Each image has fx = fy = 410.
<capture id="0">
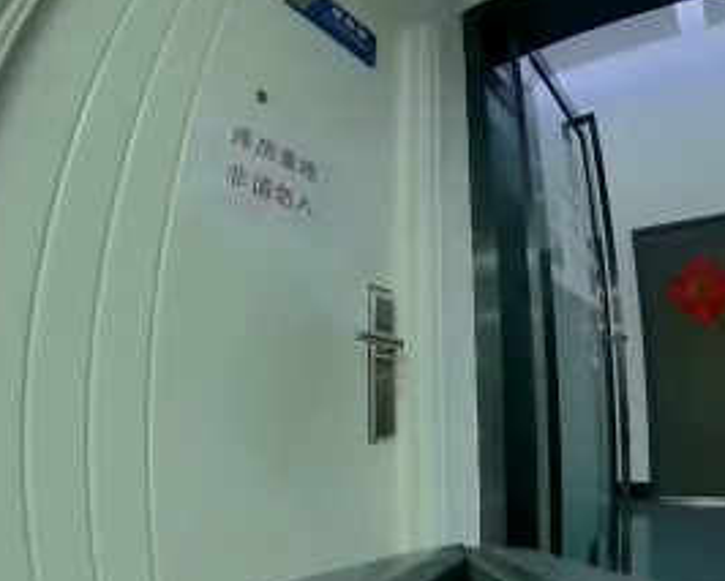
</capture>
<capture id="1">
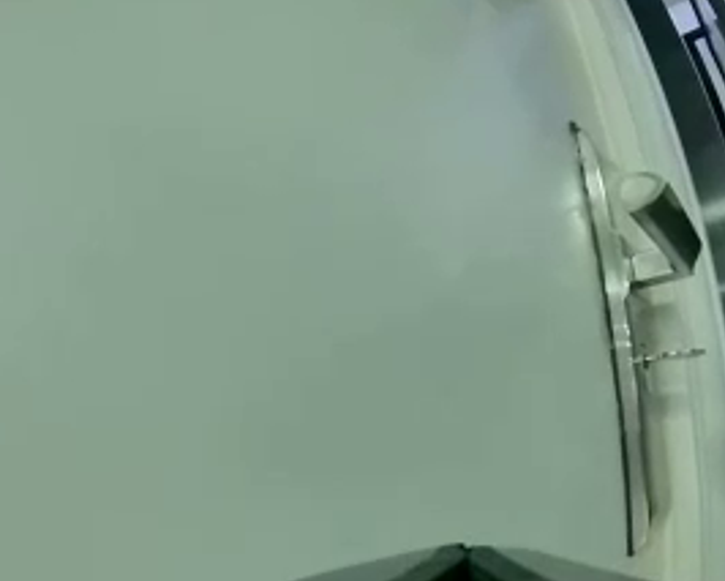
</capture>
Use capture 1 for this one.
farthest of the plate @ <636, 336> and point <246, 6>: the plate @ <636, 336>
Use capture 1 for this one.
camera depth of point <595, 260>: 0.261 meters
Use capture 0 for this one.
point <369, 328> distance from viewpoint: 0.892 meters
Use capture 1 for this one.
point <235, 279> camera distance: 0.108 meters
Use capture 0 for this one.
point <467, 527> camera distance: 0.937 meters
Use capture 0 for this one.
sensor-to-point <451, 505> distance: 0.903 meters
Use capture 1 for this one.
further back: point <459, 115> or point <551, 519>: point <459, 115>
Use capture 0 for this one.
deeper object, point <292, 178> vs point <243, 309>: point <292, 178>
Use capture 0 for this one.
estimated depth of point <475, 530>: 0.962 meters
